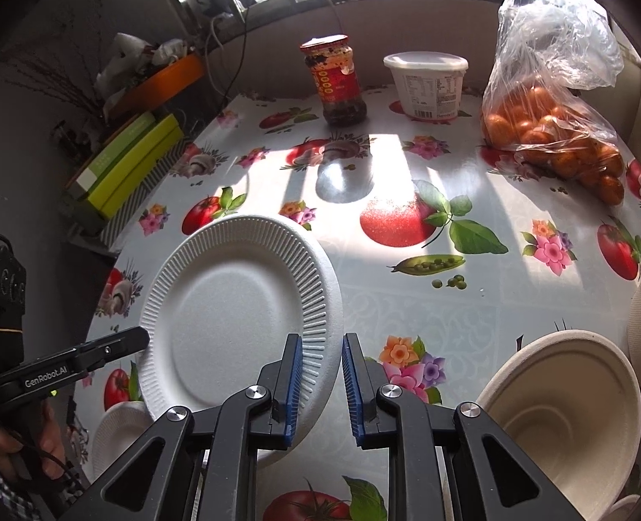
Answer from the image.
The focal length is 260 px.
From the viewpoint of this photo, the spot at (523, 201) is 18.7 cm away.
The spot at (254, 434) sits 6.3 cm from the camera.
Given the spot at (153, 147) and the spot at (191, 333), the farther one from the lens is the spot at (153, 147).
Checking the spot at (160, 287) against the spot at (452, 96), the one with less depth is the spot at (160, 287).
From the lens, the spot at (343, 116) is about 33.2 cm away.
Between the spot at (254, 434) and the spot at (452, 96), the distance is 39.0 cm.
